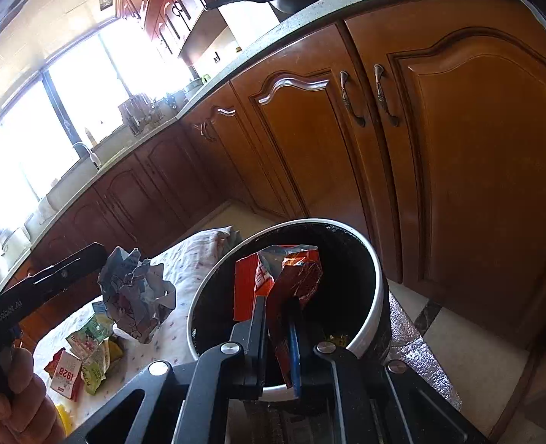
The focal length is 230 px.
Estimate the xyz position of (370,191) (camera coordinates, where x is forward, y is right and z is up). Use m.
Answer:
(0.496, 0.219, 0.072)

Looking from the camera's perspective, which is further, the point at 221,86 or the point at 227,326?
the point at 221,86

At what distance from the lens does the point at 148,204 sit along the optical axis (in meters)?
1.431

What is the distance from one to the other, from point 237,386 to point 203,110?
111.2cm

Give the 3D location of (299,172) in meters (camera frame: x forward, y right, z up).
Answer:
(0.694, 0.079, 0.150)

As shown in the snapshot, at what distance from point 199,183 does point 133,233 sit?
583 millimetres

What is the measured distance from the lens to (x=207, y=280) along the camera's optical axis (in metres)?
0.259

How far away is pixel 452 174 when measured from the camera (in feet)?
0.981

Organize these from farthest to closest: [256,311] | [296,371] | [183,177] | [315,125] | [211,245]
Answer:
[183,177]
[315,125]
[211,245]
[256,311]
[296,371]

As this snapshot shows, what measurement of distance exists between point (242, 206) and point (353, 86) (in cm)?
122.4

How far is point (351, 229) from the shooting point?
22.0 cm

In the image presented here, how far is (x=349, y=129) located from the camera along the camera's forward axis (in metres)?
0.428

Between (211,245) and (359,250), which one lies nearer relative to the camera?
(359,250)

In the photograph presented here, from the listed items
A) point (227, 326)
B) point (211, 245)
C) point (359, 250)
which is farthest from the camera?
point (211, 245)

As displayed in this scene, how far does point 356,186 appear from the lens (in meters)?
0.524

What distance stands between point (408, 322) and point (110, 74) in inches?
103.94

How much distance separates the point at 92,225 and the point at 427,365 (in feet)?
5.804

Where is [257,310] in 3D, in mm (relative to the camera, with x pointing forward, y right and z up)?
(99, -7, -39)

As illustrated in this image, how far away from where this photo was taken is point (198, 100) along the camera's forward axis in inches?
37.30

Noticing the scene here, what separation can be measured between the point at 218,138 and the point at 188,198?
0.676 m

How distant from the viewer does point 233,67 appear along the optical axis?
0.575 m

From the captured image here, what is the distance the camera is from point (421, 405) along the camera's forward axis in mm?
44
